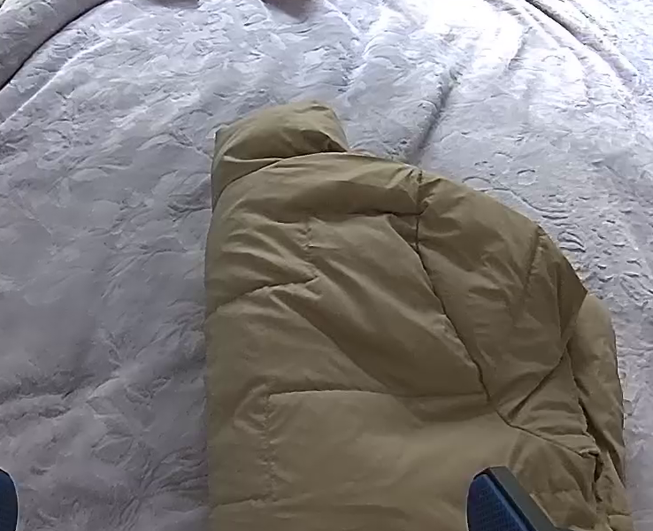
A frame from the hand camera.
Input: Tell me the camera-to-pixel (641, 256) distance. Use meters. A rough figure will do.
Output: 0.50
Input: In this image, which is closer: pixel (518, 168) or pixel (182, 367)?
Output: pixel (182, 367)
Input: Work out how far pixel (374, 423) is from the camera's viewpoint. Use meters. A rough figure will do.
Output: 0.28
